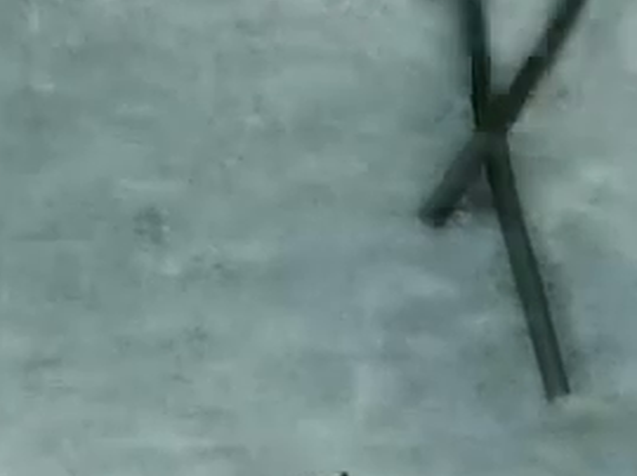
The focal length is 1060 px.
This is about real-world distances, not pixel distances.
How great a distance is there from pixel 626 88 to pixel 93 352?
9.8cm

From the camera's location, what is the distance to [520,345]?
0.172 meters

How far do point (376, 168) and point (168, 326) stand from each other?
0.044 meters

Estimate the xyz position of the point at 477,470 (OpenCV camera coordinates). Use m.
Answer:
(0.027, 0.039, 0.176)

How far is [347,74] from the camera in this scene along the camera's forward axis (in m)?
0.171

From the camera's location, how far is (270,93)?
0.174m

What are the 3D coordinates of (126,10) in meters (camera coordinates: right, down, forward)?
(-0.030, -0.035, 0.176)

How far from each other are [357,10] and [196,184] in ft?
0.124

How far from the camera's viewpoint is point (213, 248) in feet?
0.586

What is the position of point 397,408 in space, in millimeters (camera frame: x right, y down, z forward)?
(13, 29, 177)

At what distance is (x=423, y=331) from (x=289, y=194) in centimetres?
3.1

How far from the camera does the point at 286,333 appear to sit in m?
0.178

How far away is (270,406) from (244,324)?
15 mm

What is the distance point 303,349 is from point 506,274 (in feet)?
0.118

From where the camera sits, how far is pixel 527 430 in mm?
174

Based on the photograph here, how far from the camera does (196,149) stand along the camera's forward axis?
17.7cm

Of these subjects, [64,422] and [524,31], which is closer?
[524,31]

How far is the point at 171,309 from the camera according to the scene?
0.181m

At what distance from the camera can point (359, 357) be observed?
177mm
